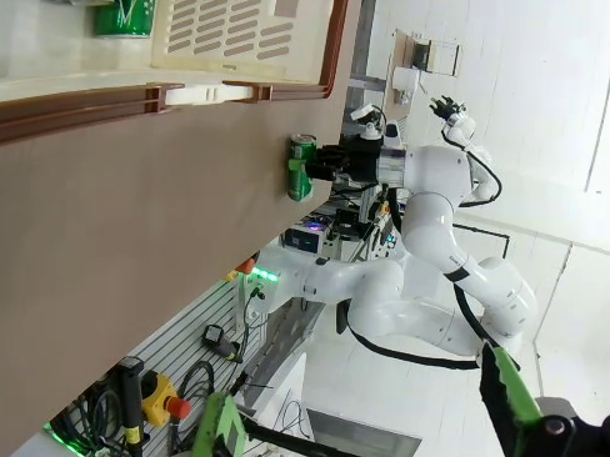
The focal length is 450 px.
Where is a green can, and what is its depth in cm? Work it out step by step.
Position in the image: (303, 144)
Edges: (297, 200), (304, 133)
Apparent span = sqrt((304 - 297)^2 + (200 - 133)^2) = 67 px
Physical span: about 13.9 cm
Distance from the camera = focal length * physical span / apparent span = 450 * 13.9 / 67 = 93.4 cm
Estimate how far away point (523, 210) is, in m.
4.224
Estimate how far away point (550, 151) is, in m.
3.945
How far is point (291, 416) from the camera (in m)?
1.469
